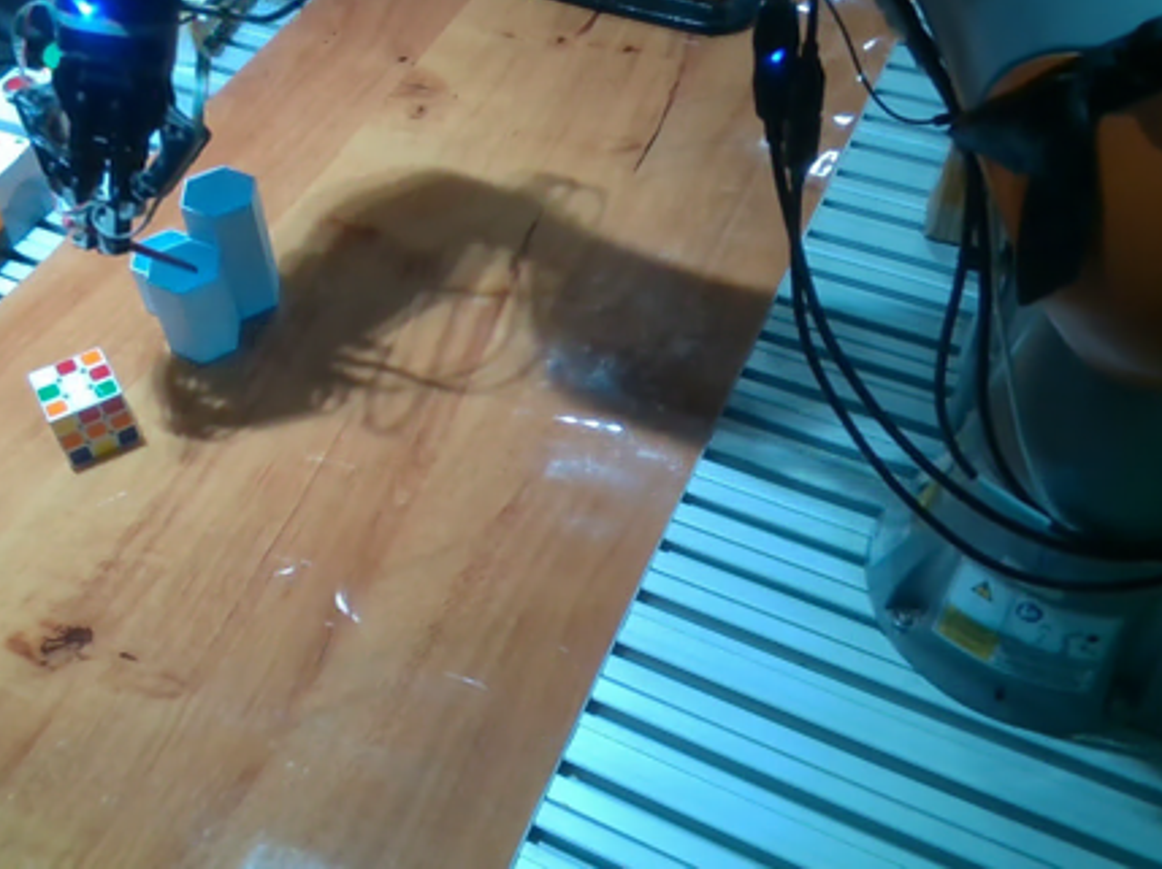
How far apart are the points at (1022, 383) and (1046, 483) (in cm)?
5.8
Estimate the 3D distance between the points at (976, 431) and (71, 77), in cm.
60.4
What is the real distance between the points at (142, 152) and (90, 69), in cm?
6.2
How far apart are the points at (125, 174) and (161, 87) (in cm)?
6.2
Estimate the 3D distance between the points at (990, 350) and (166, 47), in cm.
54.0
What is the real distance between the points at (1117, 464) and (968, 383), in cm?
10.0
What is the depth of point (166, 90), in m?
0.812
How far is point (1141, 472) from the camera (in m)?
0.648
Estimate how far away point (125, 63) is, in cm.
78.2
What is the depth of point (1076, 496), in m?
0.658
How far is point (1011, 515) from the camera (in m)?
0.686
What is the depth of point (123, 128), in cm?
80.6
